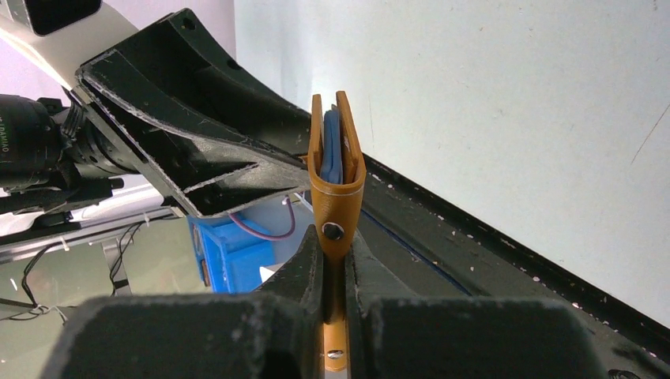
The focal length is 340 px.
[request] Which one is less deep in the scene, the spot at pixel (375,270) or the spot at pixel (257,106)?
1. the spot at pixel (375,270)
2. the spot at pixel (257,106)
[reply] 1
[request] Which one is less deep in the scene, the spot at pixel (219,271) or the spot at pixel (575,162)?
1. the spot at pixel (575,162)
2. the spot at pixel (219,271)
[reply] 1
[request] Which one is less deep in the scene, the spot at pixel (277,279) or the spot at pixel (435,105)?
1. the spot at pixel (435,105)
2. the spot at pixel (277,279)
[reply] 2
